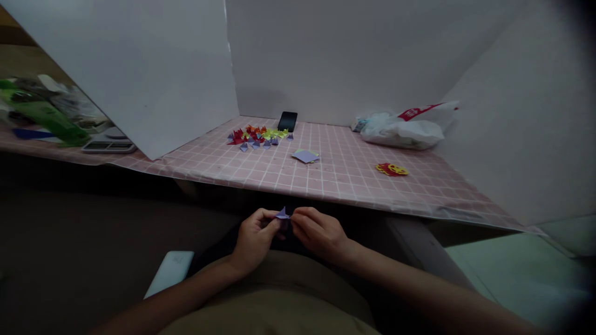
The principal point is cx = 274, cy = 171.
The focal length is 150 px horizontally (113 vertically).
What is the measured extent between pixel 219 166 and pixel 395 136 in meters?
0.670

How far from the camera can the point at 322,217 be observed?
22.5cm

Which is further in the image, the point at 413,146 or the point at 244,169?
the point at 413,146

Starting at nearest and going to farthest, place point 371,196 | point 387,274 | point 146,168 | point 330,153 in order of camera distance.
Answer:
point 387,274 → point 371,196 → point 146,168 → point 330,153

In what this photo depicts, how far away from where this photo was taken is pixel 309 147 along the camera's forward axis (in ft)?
1.825

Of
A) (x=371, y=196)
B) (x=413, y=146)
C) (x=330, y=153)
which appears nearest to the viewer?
(x=371, y=196)

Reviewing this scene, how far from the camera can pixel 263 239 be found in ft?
0.766

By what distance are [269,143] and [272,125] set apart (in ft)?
0.672

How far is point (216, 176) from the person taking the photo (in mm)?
391

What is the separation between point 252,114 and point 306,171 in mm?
659

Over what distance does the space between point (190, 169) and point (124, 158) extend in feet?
0.655

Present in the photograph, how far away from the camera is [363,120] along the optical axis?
68.4cm

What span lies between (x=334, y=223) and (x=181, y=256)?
453 mm

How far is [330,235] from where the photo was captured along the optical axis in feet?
0.670

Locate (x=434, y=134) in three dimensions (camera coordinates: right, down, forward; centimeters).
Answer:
(55.8, -16.9, 50.5)

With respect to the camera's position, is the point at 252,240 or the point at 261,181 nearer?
the point at 252,240

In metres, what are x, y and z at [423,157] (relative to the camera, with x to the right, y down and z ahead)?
(0.563, -0.067, 0.549)

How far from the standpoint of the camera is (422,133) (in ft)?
1.672

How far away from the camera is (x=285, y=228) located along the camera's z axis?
10.86 inches

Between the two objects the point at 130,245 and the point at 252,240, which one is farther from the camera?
the point at 130,245

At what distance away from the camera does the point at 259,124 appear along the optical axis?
723 mm

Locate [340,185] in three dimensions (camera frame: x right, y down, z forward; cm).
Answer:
(17.5, 5.4, 38.9)

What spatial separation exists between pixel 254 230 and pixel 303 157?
13.13 inches
